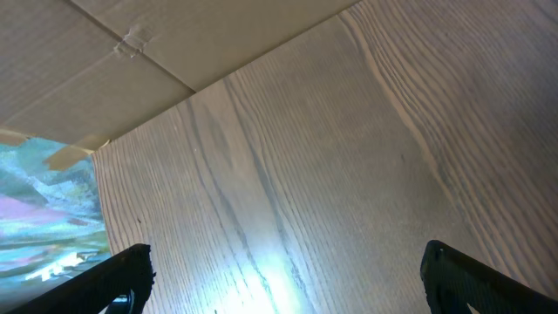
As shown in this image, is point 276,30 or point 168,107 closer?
point 276,30

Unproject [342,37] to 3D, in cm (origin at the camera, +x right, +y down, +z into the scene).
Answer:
(8.5, -16.7, 39.1)

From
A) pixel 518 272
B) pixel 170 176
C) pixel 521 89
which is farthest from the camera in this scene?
pixel 170 176

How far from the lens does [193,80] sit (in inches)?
16.03

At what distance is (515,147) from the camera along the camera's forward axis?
30.8 centimetres

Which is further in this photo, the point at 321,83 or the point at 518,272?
the point at 321,83

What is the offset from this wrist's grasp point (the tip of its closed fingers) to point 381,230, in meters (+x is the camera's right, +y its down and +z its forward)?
(0.116, 0.050, 0.229)

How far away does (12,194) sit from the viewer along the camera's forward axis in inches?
16.83

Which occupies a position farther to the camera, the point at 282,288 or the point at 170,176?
the point at 170,176

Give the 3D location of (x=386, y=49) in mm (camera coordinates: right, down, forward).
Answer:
(139, -143, 371)

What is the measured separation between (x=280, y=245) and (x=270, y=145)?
0.130 meters

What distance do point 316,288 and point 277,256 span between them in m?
0.057

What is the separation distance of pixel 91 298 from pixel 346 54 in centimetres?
38.5

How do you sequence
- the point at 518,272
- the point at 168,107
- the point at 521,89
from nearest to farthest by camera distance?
the point at 518,272 → the point at 521,89 → the point at 168,107

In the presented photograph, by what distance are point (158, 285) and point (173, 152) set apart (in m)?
0.185

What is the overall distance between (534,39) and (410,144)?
18.8 cm

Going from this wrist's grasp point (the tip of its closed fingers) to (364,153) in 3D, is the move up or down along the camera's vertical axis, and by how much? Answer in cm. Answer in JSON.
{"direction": "up", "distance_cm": 3.9}

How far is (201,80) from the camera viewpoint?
0.414 metres

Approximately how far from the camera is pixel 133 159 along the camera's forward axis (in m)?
0.436

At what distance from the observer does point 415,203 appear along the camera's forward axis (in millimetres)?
321

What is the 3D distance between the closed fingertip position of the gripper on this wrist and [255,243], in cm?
27.5

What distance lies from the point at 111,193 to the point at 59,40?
0.766 feet

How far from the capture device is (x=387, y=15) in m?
0.381

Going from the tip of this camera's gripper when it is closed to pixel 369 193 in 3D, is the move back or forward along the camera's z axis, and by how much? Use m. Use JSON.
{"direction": "forward", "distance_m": 0.241}

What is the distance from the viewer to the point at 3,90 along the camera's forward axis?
303mm

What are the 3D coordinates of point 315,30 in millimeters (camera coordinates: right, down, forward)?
(49, -181, 404)

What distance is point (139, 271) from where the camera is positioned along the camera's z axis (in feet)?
0.290
